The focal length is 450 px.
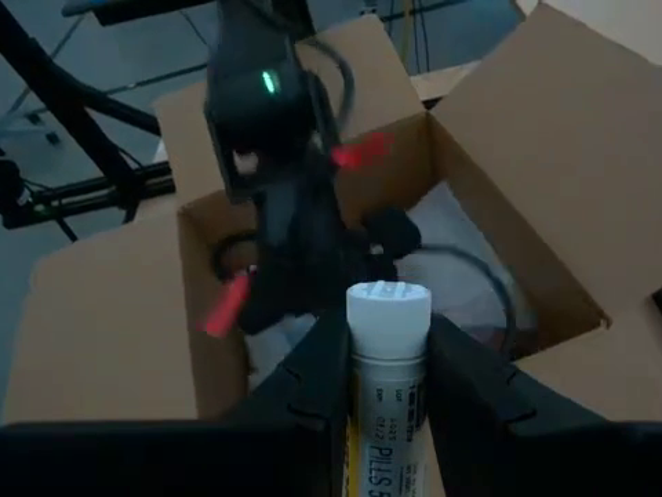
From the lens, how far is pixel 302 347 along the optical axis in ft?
0.27

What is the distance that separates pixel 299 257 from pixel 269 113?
0.09 metres

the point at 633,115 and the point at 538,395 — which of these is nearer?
the point at 538,395

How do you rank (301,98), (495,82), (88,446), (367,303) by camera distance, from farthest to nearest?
1. (495,82)
2. (301,98)
3. (367,303)
4. (88,446)

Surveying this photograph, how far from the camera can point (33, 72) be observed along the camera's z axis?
629 mm

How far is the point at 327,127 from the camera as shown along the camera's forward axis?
30.5 centimetres

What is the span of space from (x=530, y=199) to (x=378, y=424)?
331 mm

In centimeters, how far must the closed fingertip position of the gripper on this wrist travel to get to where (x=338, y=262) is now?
18.1

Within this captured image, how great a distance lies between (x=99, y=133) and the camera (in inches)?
28.82

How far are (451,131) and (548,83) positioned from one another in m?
0.09

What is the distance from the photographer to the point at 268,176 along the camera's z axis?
296 mm

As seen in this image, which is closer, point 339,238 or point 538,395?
point 538,395

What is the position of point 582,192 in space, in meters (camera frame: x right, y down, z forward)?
(0.200, -0.044, 0.350)

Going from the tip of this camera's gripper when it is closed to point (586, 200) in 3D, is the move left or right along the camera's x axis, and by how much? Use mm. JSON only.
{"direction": "right", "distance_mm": 188}

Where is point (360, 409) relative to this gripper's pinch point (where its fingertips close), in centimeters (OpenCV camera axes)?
(-0.7, 1.4, -1.6)

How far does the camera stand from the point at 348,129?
448 mm

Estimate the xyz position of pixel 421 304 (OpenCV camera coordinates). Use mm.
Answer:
(19, 11, 92)

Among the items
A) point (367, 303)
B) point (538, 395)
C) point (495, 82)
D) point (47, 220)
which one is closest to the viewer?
point (538, 395)

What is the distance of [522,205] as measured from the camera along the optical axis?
1.230ft

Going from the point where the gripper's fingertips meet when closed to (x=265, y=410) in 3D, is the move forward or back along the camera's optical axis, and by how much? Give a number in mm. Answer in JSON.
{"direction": "back", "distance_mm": 49}

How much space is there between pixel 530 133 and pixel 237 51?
0.823ft

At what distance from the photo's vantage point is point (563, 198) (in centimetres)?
35.7

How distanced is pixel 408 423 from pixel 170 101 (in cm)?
53.1

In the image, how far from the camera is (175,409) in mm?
353

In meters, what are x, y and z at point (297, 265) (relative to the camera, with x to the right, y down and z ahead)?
(-0.021, 0.011, 0.286)

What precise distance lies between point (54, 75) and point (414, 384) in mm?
741

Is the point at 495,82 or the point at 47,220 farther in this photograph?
the point at 47,220
